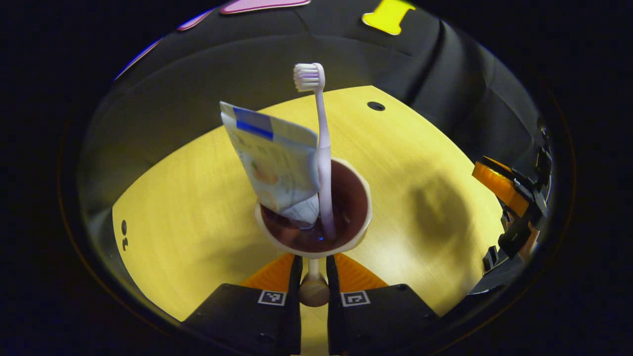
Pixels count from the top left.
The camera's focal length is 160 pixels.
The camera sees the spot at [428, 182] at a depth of 27 centimetres.
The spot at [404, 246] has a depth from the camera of 21 centimetres.
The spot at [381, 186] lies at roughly 25 centimetres from the camera.
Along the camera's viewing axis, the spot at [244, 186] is 25 centimetres out.
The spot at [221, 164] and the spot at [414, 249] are 39 centimetres apart.
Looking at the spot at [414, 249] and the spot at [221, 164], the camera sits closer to the spot at [414, 249].
